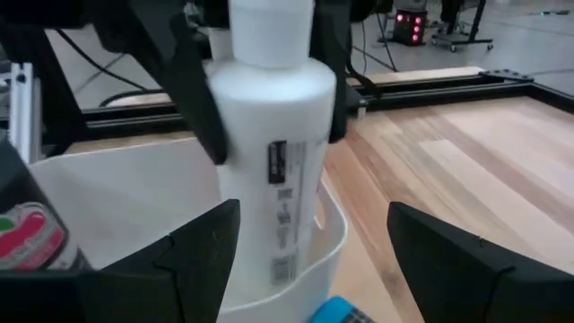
When the cap at column 270, row 28 and the white bottle at column 270, row 152 are compared, the object closer to the robot's fingertips is the white bottle.
compared to the red-labelled bottle at column 36, row 235, the cap at column 270, row 28 is more to the right in this shot.
Along the image's vertical axis, the white bottle at column 270, row 152 is displaced from the red-labelled bottle at column 36, row 235 in this direction: up.
